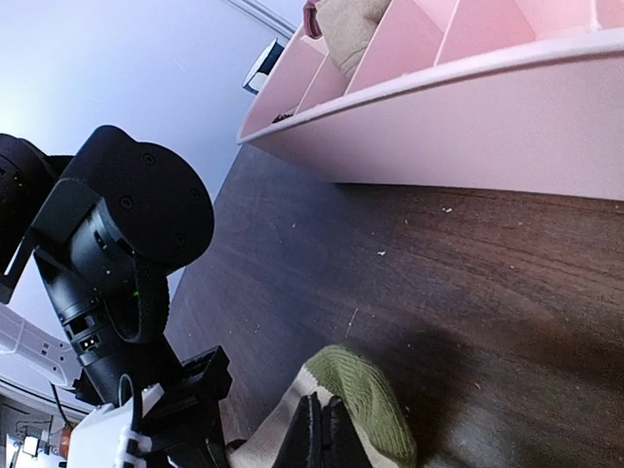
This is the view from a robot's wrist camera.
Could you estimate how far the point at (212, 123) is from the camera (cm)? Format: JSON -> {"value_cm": 65.0}
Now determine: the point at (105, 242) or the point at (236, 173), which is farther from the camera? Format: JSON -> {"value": "point at (236, 173)"}
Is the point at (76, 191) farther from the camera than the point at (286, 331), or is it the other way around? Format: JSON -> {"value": "point at (286, 331)"}
